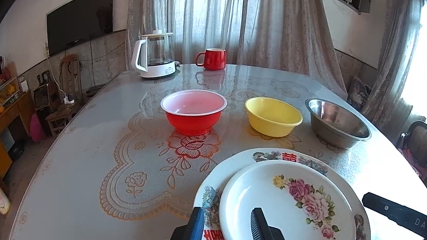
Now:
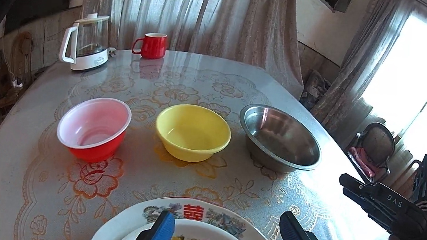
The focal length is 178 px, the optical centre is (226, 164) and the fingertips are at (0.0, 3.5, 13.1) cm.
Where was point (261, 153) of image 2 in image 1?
[327, 130]
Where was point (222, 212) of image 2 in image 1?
[309, 159]
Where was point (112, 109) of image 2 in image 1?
[205, 97]
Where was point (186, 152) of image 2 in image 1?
[273, 125]
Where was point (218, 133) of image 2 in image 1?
[292, 115]
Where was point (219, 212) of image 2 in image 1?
[307, 158]
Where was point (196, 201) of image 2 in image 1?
[290, 151]
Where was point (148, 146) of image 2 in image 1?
[237, 127]
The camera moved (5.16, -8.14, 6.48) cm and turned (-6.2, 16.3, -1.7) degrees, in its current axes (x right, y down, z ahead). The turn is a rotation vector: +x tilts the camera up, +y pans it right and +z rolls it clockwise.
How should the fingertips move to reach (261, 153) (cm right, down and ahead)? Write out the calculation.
Match in image 1: (327, 130)
Lens distortion: too large to triangulate
Depth ~ 27.8 cm
Right of the camera ~ 5.6 cm
Down from the camera ~ -1.8 cm
Offset = (right, down, depth) - fingertips = (5.6, -1.8, 27.8) - (0.0, 3.5, 13.1) = (5.6, -5.3, 14.7) cm
Is that point where the fingertips would close? no
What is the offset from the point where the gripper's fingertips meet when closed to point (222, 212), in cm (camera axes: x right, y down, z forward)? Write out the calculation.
Match in image 1: (309, 159)
Lens distortion: small
Without the rotation = (309, 159) rotated by (6.2, -16.3, 1.7) degrees = (254, 142)
Disparity in y = 142 - 212 = -70 px
Pixels from centre = 142 - 164 = -22 px
Depth = (focal length * move down - pixels from centre * move ahead) / disparity = (178 * (-8.14) - (-22) * 6.48) / (-70) = (-1448.92 - (-142.56)) / (-70) = -1306.36 / (-70) = 18.7 cm
Right of the camera = (x - centre x) * depth / focal length = (222 - 226) * 18.7 / 178 = -0.4 cm
Down from the camera = (y - centre y) * depth / focal length = (212 - 164) * 18.7 / 178 = 5.0 cm
Offset = (right, down, depth) - fingertips = (-0.4, 5.0, 18.7) - (0.0, 3.5, 13.1) = (-0.4, 1.5, 5.6) cm
Is that point where the fingertips would close? no
